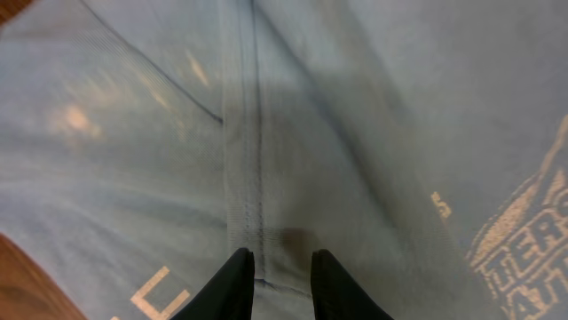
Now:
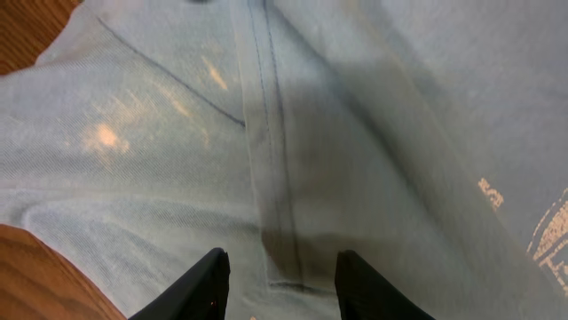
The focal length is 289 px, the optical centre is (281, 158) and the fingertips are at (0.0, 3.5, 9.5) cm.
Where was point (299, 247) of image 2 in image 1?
[264, 243]
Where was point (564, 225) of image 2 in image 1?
[497, 237]
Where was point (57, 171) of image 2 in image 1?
[16, 150]
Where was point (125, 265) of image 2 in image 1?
[83, 254]
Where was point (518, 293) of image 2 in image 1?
[456, 295]
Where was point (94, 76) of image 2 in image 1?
[68, 55]
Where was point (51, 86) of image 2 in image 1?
[17, 59]
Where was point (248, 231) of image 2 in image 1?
[216, 226]
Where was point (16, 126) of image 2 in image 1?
out of view
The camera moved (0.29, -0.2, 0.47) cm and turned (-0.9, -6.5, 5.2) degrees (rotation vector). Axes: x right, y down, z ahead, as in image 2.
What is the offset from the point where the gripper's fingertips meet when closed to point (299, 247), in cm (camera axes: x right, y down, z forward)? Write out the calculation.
In image 1: (264, 243)
Lens distortion: small
Corrected for the turn = (264, 243) rotated by (0.9, 6.5, -5.2) degrees = (304, 238)
Shift in y = 238 - 247 = -9 px, too small to triangulate
Depth ≈ 12.1 cm
Right of the camera = (x - centre x) · depth / focal length = (299 - 281) · 12.1 / 289 = 0.8 cm
Down from the camera = (y - centre y) · depth / focal length = (247 - 158) · 12.1 / 289 = 3.7 cm
From the fingertips = (right, down, depth) - fingertips = (0.8, 3.7, 12.1) - (0.0, 3.5, 9.5) = (0.8, 0.2, 2.6) cm
If I closed now, would that point be between the fingertips? no
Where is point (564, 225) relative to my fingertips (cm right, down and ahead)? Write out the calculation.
In image 1: (497, 237)
Lens distortion: small
Corrected for the turn = (497, 237) rotated by (0.9, 6.5, -5.2) degrees = (559, 217)
Shift in y = 217 - 225 = -8 px, too small to triangulate
Depth ≈ 10.2 cm
Right of the camera = (x - centre x) · depth / focal length = (564 - 281) · 10.2 / 289 = 10.0 cm
Down from the camera = (y - centre y) · depth / focal length = (225 - 158) · 10.2 / 289 = 2.4 cm
From the fingertips = (right, down, depth) - fingertips = (10.0, 2.4, 10.2) - (0.0, 3.5, 9.5) = (10.0, -1.1, 0.7) cm
If I closed now, would that point be between the fingertips? no
